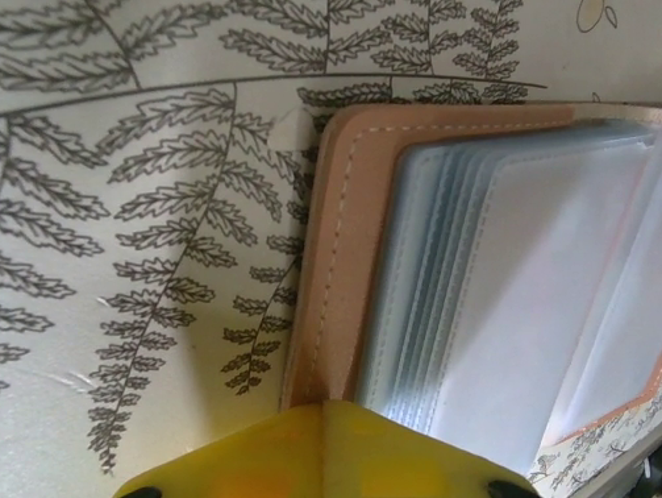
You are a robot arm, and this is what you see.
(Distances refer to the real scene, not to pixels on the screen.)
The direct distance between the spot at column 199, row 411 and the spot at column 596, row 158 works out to 8.2 centimeters.
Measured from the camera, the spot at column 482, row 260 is 8.5 centimeters away.
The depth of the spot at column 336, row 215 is 7.3 centimeters.
